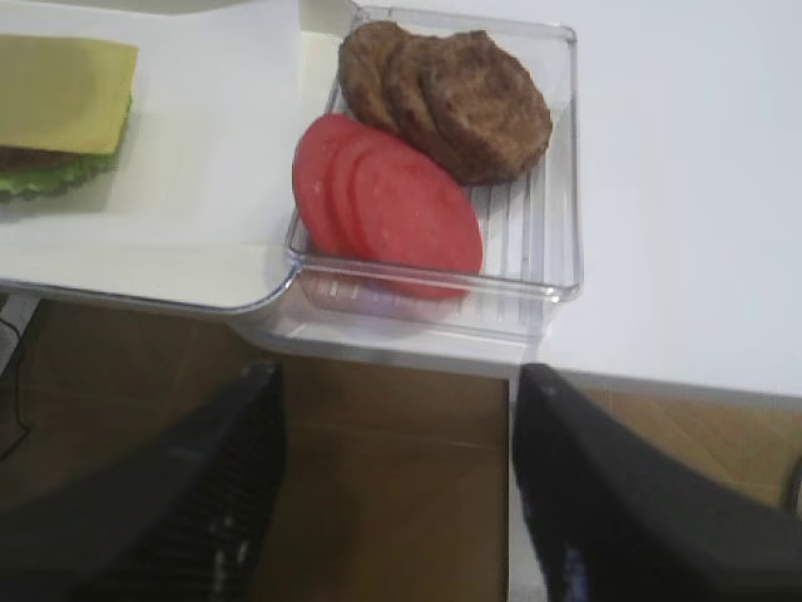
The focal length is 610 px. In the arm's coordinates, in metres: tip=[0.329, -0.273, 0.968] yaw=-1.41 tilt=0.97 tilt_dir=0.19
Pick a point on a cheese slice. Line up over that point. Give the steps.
Cheese slice: at (65, 87)
Where the gripper would land: (411, 552)
Error right in the image: about -0.184 m
Error up in the image: about 0.224 m
Image right, in the arm's axes = (cos(yaw), sin(yaw)) = (cos(-1.41), sin(-1.41)) = (0.160, -0.987)
Image up, in the arm's axes = (-sin(yaw), cos(yaw)) = (0.987, 0.160)
Move = error right * image right + error up * image up = -0.184 * (0.160, -0.987) + 0.224 * (0.987, 0.160) = (0.192, 0.217) m
Target = tip + move = (0.329, -0.273) + (0.192, 0.217) = (0.521, -0.056) m
Length of the move = sqrt(0.192^2 + 0.217^2) = 0.290 m
Lined up already (within 0.02 m)? 0.290 >= 0.02, so no
